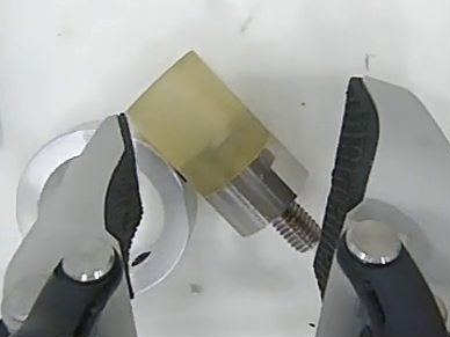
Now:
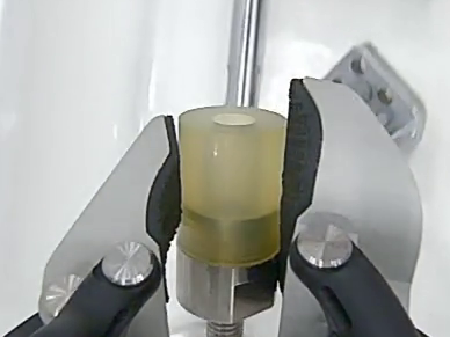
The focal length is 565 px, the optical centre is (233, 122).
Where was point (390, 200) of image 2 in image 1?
moved
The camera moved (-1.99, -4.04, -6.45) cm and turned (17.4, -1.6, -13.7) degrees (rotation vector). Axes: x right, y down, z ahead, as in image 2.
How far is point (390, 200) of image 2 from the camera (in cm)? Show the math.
Same point in image 1: it moved, so can't triangulate
Depth ≈ 10.0 cm
